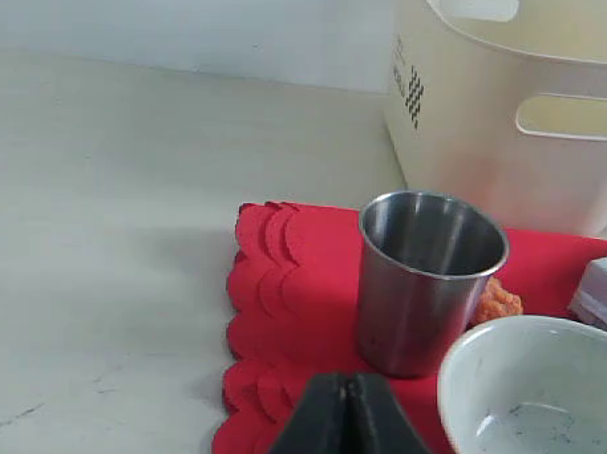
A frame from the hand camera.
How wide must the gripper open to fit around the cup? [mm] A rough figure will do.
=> 62 mm
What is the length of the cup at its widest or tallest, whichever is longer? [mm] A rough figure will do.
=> 98 mm
